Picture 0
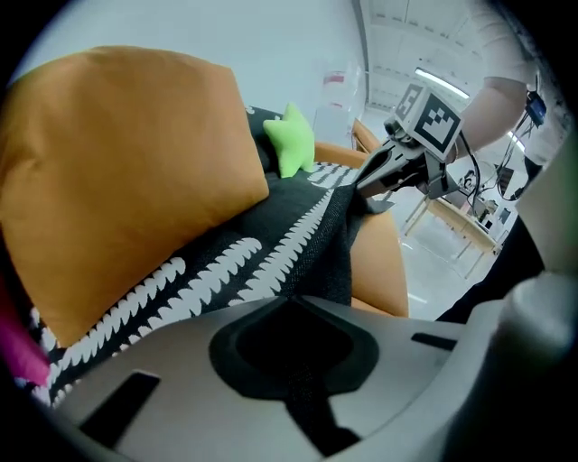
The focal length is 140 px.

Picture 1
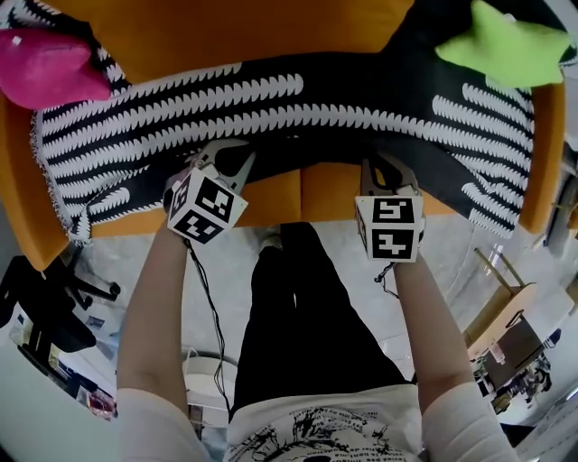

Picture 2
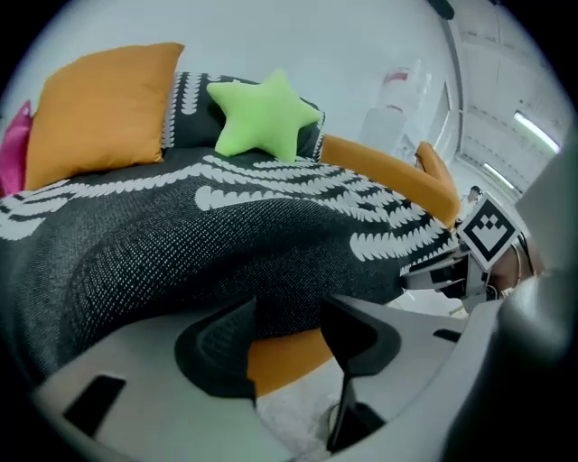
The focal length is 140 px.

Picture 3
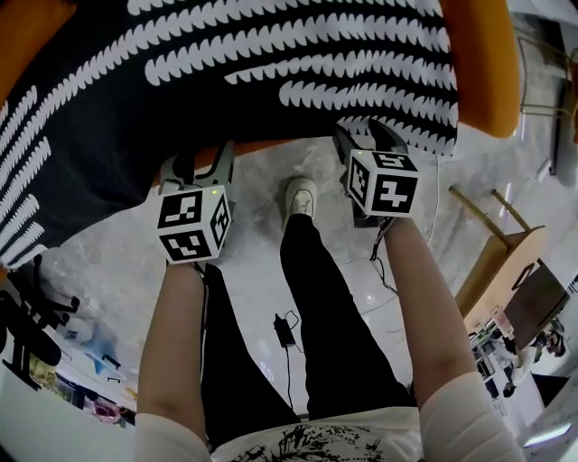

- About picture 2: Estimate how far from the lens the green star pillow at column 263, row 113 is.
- The z-distance from the camera to the green star pillow at column 263, row 113 is 12.1 inches.
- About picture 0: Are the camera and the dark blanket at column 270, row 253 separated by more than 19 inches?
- No.
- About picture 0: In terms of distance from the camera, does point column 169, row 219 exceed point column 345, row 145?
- No.
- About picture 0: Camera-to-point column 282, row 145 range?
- The depth of point column 282, row 145 is 18.3 inches.
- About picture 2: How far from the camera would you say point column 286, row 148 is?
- From the lens, point column 286, row 148 is about 15.4 inches away.
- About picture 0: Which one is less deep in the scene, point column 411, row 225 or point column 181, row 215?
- Of point column 411, row 225 and point column 181, row 215, the lower depth value goes to point column 181, row 215.
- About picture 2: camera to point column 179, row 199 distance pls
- Looking through the camera, point column 179, row 199 is about 5.0 inches away.
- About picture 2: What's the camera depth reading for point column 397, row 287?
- Point column 397, row 287 has a depth from the camera of 6.8 inches.
